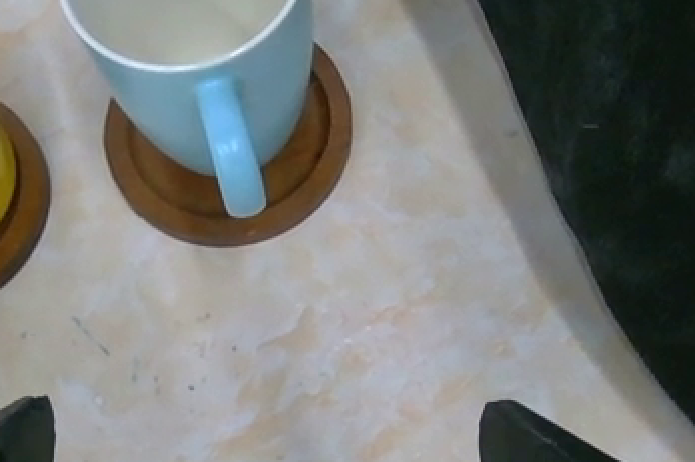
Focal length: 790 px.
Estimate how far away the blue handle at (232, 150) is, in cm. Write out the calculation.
Physical size ≈ 4.4 cm
Edges: (214, 78), (249, 216)
Size in the image = √((249 - 214)² + (216 - 78)²) = 142 px
Distance from the camera = focal length · physical size / size in the image = 790 · 4.4 / 142 = 24.5 cm
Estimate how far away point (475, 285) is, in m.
0.32
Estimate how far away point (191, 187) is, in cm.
33.7
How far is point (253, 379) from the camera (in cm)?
32.2
